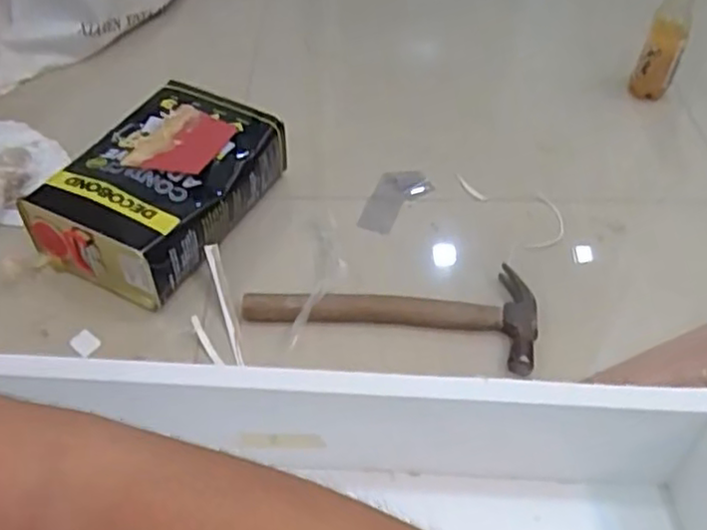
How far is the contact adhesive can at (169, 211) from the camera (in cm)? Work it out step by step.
Opposite edges: (232, 99), (72, 272)
Real size ≈ 25.9 cm
Apparent size = sqrt((232 - 72)^2 + (272 - 99)^2) = 236 px
Focal length ≈ 690 px
Distance from the camera = focal length * real size / apparent size = 690 * 25.9 / 236 = 75.7 cm
